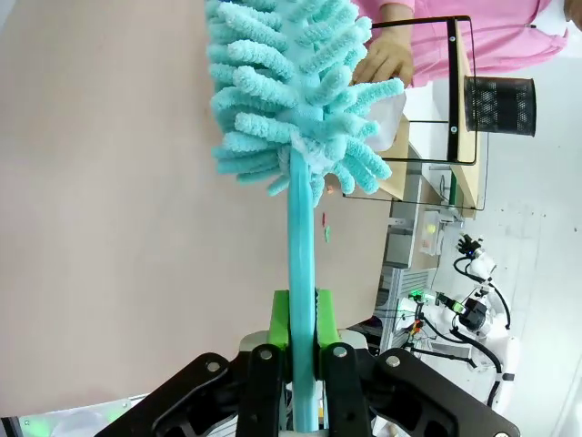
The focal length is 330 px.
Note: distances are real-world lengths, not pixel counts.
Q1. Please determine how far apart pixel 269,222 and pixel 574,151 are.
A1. 144.8 inches.

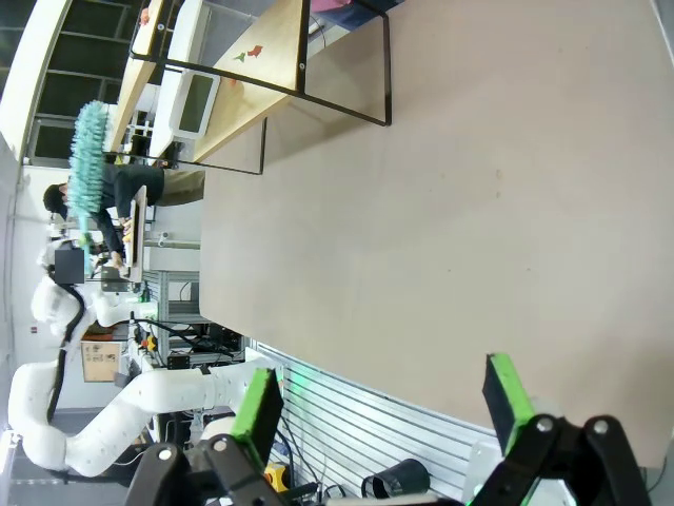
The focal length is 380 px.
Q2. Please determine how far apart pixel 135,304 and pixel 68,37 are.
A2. 174.6 inches.

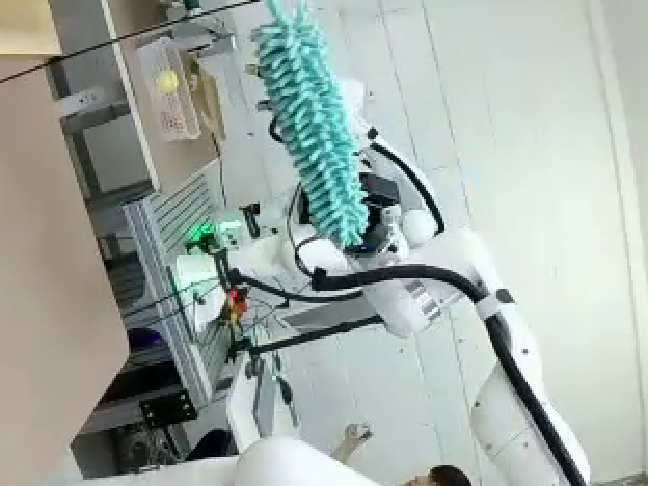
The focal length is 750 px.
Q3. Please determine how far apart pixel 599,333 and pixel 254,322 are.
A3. 75.6 inches.

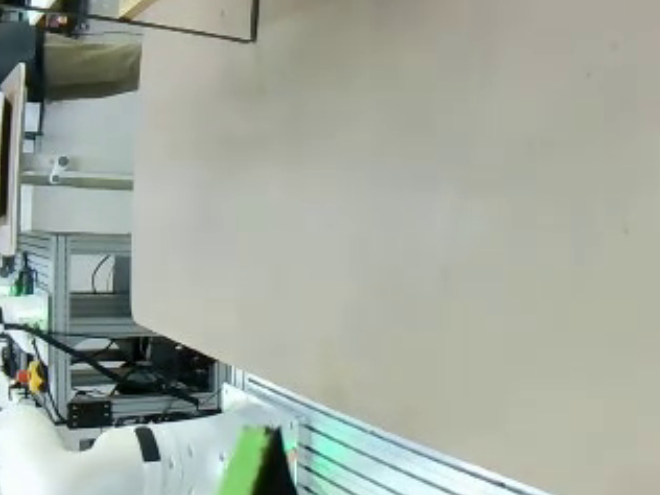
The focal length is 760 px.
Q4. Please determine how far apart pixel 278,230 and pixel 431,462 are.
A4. 11.5 inches.

